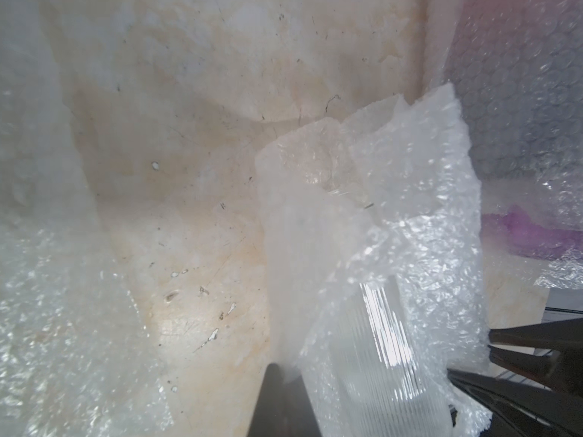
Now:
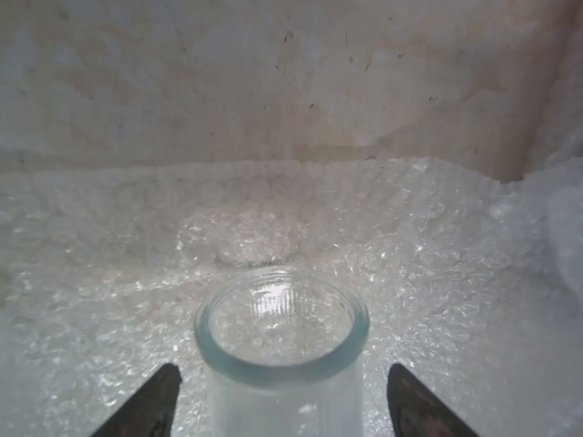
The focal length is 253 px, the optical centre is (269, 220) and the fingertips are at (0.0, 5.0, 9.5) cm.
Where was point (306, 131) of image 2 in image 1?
[296, 76]
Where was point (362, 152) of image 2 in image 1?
[330, 90]
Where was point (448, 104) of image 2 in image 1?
[373, 63]
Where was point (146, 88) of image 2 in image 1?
[201, 43]
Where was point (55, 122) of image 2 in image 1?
[143, 62]
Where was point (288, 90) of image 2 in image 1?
[284, 49]
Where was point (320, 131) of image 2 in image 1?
[304, 76]
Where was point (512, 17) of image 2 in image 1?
[396, 14]
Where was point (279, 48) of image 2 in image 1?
[277, 23]
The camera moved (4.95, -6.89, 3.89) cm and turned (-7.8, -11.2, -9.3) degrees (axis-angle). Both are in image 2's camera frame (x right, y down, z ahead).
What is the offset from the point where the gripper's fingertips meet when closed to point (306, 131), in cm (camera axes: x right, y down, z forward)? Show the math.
In image 1: (296, 76)
Lens distortion: small, but non-square pixels can throw off triangulation
Depth ≈ 10.8 cm
Right of the camera ≈ 1.6 cm
Down from the camera ≈ -3.6 cm
Offset = (right, down, depth) - fingertips = (1.6, -3.6, 10.8) - (0.0, 5.0, 9.5) = (1.6, -8.6, 1.3) cm
Would the fingertips close on that exact spot? no
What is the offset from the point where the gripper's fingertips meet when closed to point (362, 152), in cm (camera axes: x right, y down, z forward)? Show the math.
In image 1: (330, 90)
Lens distortion: small, but non-square pixels can throw off triangulation
Depth ≈ 11.7 cm
Right of the camera ≈ 4.3 cm
Down from the camera ≈ -2.9 cm
Offset = (right, down, depth) - fingertips = (4.3, -2.9, 11.7) - (0.0, 5.0, 9.5) = (4.3, -7.9, 2.2) cm
Would the fingertips close on that exact spot? no
